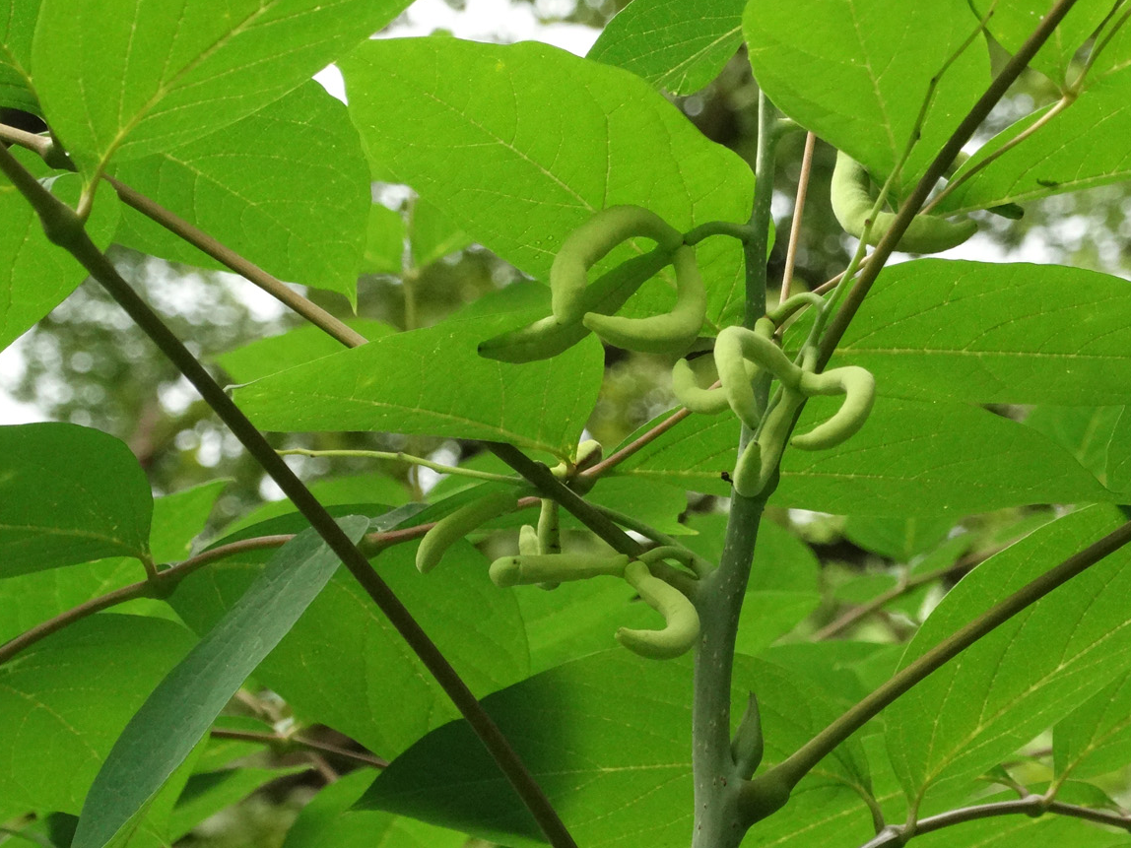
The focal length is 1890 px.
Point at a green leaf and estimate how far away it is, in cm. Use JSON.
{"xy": [888, 465], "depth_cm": 44.6}
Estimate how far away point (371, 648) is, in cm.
47.9
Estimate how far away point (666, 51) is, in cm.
49.3
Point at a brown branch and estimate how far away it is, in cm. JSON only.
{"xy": [797, 217], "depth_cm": 46.5}
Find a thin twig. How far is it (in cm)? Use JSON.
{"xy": [298, 742], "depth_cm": 54.5}
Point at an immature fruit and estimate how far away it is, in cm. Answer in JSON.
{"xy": [863, 207], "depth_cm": 42.0}
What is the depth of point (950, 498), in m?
0.447
